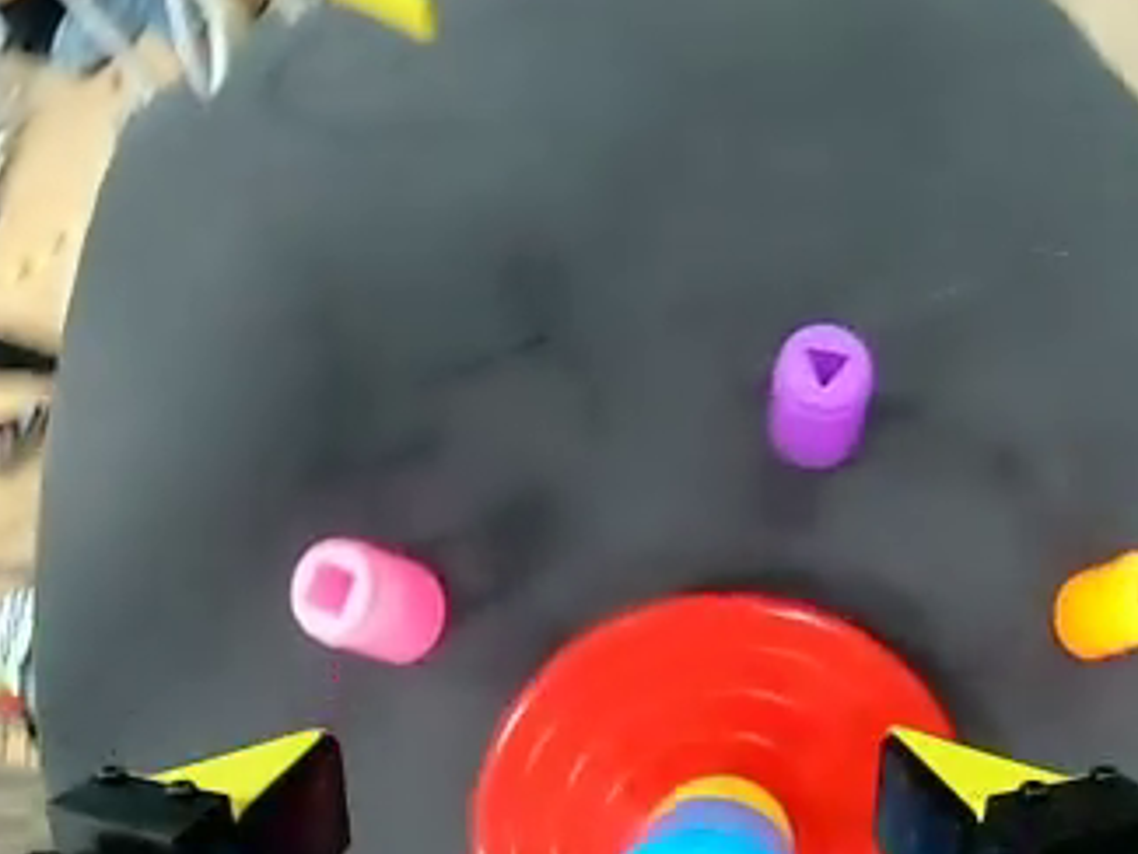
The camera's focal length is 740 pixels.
The real-world width of the purple cylinder seen at (x=821, y=383) is close to 1.2 inches.
The z-distance from the camera to the purple cylinder seen at (x=821, y=383) is 9.6 inches.
